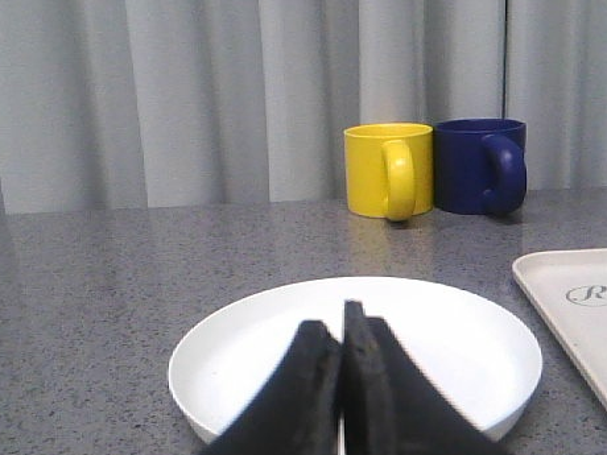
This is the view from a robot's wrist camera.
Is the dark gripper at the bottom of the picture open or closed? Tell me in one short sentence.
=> The gripper looks closed.
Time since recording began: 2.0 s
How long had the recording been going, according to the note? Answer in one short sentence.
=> The recording had been going for 2.0 s.
Determine whether pixel (78, 118) is positioned farther from the camera than the white plate near (430, 348). Reply YES or NO.
=> YES.
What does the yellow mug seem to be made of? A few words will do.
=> Glazed ceramic
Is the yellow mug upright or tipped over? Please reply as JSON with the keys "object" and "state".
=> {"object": "yellow mug", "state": "upright"}
